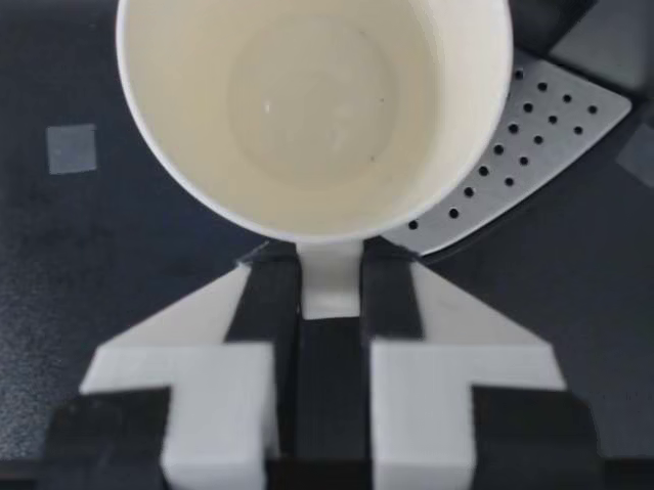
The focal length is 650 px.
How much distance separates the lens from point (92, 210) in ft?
0.851

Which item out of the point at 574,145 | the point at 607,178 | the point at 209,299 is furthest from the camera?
the point at 607,178

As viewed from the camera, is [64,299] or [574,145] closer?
[574,145]

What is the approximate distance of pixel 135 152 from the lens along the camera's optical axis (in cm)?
26.0

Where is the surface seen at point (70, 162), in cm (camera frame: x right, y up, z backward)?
(-10.2, 3.3, -26.0)

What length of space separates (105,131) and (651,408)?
0.240 meters

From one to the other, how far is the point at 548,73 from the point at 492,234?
2.55 inches

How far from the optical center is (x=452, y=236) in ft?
0.732

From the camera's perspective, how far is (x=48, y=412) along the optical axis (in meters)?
0.258

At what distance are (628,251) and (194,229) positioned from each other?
17.0cm

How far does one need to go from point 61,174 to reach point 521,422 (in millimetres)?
238

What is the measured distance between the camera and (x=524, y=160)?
225 millimetres

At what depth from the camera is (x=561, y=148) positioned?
22.2cm

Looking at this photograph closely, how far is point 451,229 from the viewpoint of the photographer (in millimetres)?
223

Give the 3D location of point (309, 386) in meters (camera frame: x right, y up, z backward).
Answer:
(-0.007, -0.056, -0.257)

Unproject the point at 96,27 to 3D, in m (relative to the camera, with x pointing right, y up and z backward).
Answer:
(-0.092, 0.087, -0.261)

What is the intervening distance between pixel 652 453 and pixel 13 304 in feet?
0.843

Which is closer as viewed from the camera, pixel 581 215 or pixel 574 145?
pixel 574 145

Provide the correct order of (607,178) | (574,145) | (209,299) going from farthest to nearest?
(607,178)
(574,145)
(209,299)

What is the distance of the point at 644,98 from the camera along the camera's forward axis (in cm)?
22.2

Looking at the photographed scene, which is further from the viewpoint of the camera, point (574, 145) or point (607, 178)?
point (607, 178)

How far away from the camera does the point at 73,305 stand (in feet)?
0.849

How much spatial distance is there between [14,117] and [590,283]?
0.777ft
